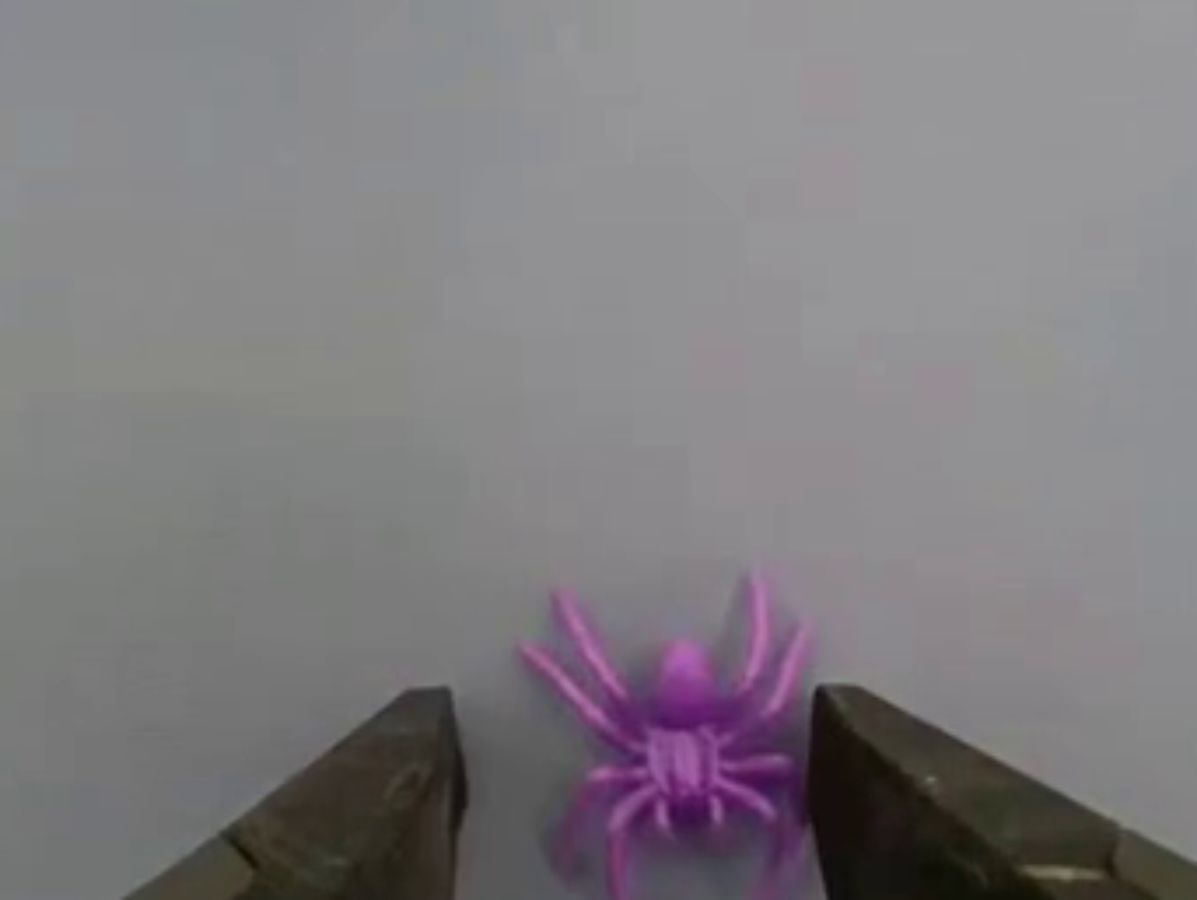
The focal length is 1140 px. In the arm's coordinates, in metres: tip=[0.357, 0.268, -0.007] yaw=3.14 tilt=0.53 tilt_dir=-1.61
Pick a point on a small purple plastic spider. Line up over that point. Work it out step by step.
Small purple plastic spider: pixel (677, 744)
Where the gripper would land: (624, 759)
Error right in the image ~ 0.003 m
Error up in the image ~ 0.002 m
Image right, in the arm's axes = (cos(yaw), sin(yaw)) = (cos(3.14), sin(3.14)) = (-1.000, 0.002)
Image up, in the arm's axes = (-sin(yaw), cos(yaw)) = (-0.002, -1.000)
Move = error right * image right + error up * image up = 0.003 * (-1.000, 0.002) + 0.002 * (-0.002, -1.000) = (-0.003, -0.002) m
New position = tip + move = (0.357, 0.268) + (-0.003, -0.002) = (0.354, 0.266) m
Length of the move = sqrt((-0.003)**2 + (-0.002)**2) = 0.004 m
Lined up already (within 0.02 m)? 0.004 < 0.02, so yes
